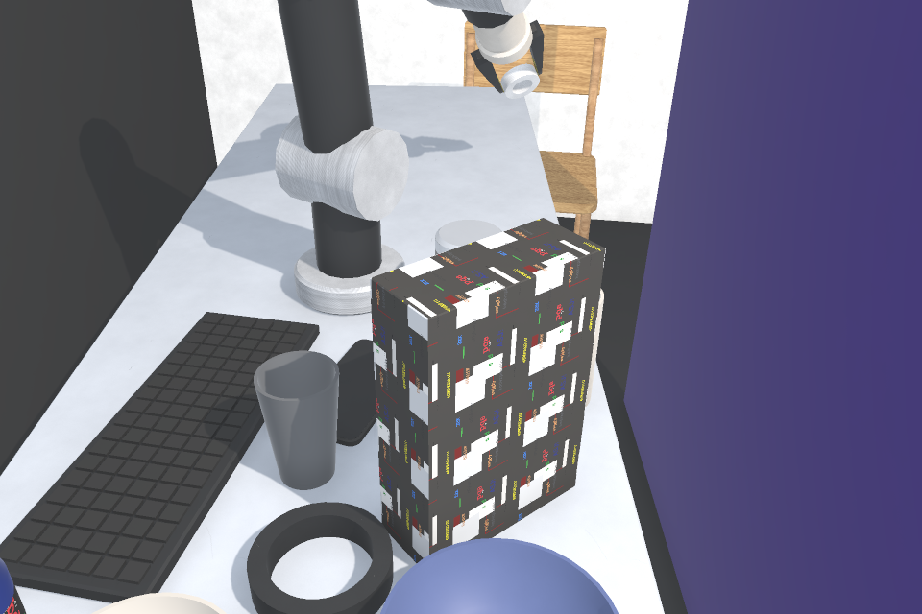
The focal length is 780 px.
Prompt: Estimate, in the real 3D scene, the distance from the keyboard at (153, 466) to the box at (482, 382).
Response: around 30.9 centimeters

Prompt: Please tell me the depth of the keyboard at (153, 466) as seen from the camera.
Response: around 64.0 centimeters

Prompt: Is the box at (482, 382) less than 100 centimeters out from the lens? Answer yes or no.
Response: yes

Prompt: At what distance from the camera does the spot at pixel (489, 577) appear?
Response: around 54.3 centimeters

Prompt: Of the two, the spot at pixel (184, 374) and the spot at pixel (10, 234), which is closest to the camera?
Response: the spot at pixel (184, 374)

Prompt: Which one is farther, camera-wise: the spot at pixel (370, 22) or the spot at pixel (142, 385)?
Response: the spot at pixel (370, 22)

